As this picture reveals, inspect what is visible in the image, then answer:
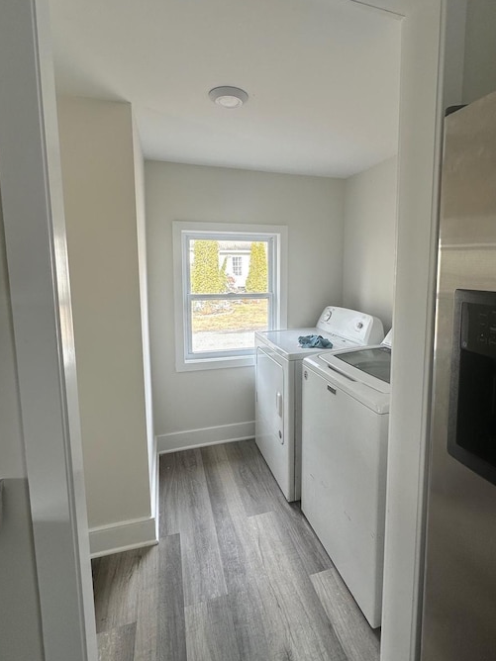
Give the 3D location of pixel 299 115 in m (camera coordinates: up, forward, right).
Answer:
(1.16, 1.66, 0.28)

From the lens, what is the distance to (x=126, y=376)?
1823 millimetres

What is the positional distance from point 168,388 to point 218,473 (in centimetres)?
78

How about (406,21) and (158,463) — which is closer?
(406,21)

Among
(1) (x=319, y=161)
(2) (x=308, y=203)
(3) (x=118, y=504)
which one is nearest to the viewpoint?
(3) (x=118, y=504)

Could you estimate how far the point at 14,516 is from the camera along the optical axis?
0.75m

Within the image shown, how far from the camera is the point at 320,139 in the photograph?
1973mm

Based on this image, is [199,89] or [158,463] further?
[158,463]

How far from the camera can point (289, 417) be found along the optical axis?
84.8 inches

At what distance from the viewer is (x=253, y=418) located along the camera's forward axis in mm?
3093

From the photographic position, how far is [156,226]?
2.61m

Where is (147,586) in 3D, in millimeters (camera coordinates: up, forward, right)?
(-1236, 1787, -481)

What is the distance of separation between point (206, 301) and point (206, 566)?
1.84 meters

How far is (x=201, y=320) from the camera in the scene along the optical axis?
297 centimetres

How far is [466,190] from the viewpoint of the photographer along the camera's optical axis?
72 centimetres

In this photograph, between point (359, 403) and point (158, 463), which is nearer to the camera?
point (359, 403)

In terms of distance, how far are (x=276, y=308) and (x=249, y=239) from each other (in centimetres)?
66

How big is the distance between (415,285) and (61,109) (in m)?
1.74

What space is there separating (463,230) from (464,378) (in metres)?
0.36

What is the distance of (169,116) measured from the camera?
5.67 feet

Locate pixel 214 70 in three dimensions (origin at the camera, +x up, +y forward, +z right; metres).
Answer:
(1.08, 1.29, -0.14)

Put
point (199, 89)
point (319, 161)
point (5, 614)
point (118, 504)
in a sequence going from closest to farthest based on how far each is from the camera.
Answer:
1. point (5, 614)
2. point (199, 89)
3. point (118, 504)
4. point (319, 161)

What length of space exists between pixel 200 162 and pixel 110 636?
2795 mm
